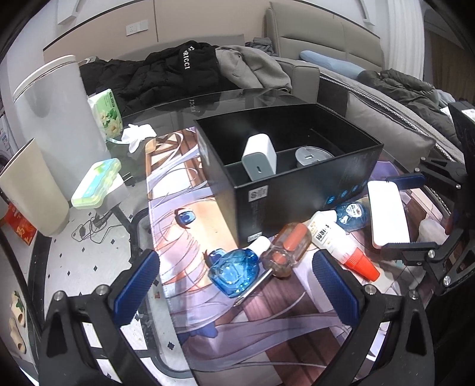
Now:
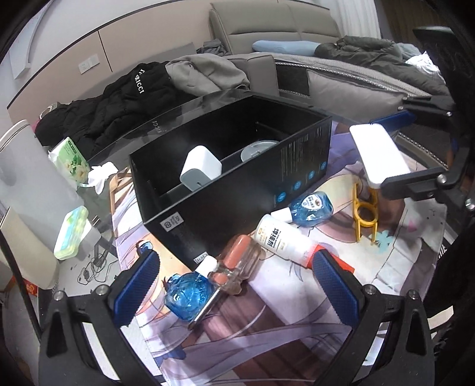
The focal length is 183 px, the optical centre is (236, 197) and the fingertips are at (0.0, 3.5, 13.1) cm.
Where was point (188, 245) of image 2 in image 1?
[254, 220]
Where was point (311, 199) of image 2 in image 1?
[353, 207]
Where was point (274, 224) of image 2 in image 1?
[325, 221]
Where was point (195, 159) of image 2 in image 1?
[260, 145]
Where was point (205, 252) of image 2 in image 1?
[261, 232]
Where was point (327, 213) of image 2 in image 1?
[362, 223]
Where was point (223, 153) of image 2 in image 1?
[278, 147]
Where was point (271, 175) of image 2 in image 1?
[326, 179]
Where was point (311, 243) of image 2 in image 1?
[353, 243]
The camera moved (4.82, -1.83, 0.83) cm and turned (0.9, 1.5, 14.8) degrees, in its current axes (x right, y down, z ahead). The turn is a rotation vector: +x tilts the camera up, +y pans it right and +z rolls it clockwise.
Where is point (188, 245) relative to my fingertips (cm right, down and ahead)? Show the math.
Same point in image 1: (254, 220)
Lens distortion: small
Corrected for the turn = (254, 220) rotated by (-0.9, -1.5, -14.8) degrees = (255, 218)
Disparity in x = 255 − 188 = 67 px
Pixels from centre = 255 − 236 = 19 px
Depth = (focal length × move right − pixels from centre × move ahead) / disparity = (183 × 4.82 − 19 × 0.83) / 67 = (882.06 − 15.77) / 67 = 866.29 / 67 = 12.9 cm
Right of the camera ≈ -3.6 cm
Down from the camera ≈ 3.5 cm
From the fingertips = (right, down, depth) − fingertips = (-3.6, 3.5, 12.9) − (0.0, 3.5, 13.1) = (-3.6, 0.0, -0.2) cm
Between the fingers? maybe
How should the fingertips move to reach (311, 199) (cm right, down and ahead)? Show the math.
Same point in image 1: (353, 207)
Lens distortion: too large to triangulate
Depth ≈ 15.2 cm
Right of the camera ≈ 6.7 cm
Down from the camera ≈ 0.2 cm
From the fingertips = (right, down, depth) − fingertips = (6.7, 0.2, 15.2) − (0.0, 3.5, 13.1) = (6.7, -3.3, 2.1) cm
Between the fingers? no
